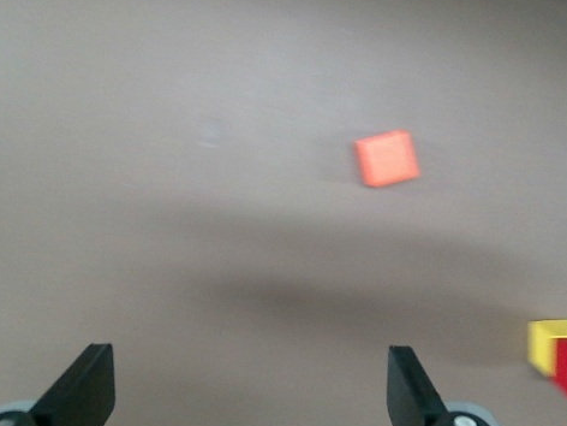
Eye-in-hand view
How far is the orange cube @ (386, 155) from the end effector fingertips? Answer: 353 mm.
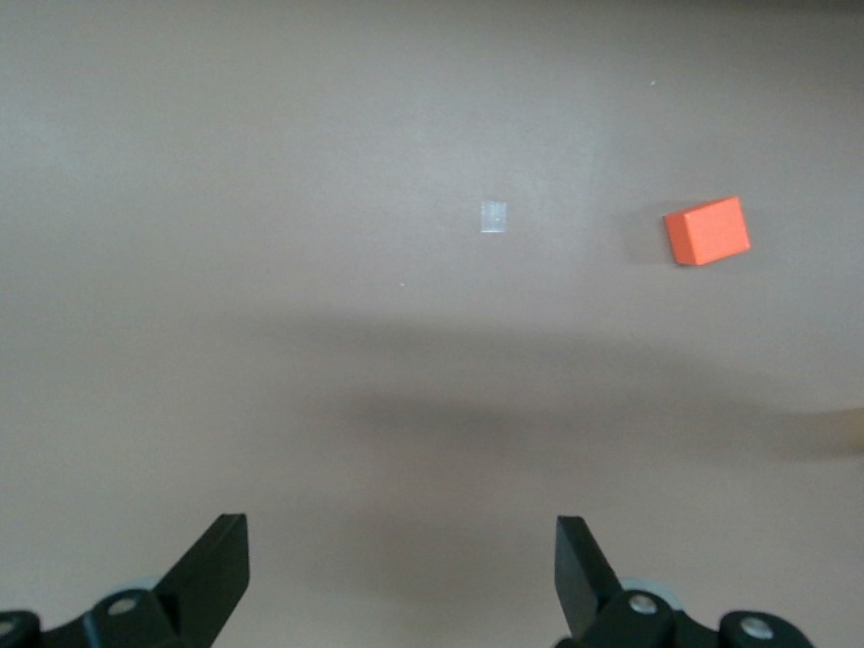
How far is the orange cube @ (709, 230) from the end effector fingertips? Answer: 423 mm.
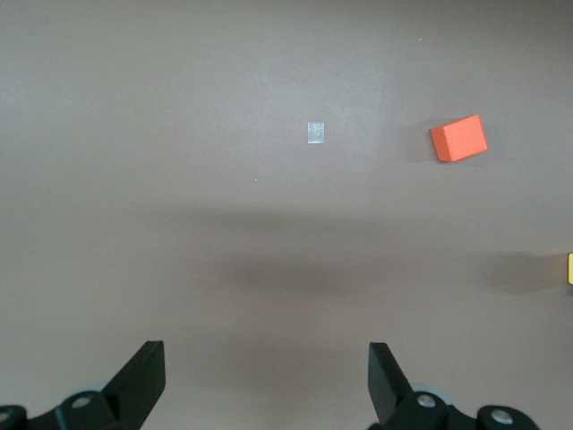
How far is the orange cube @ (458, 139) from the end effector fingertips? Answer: 416 mm.
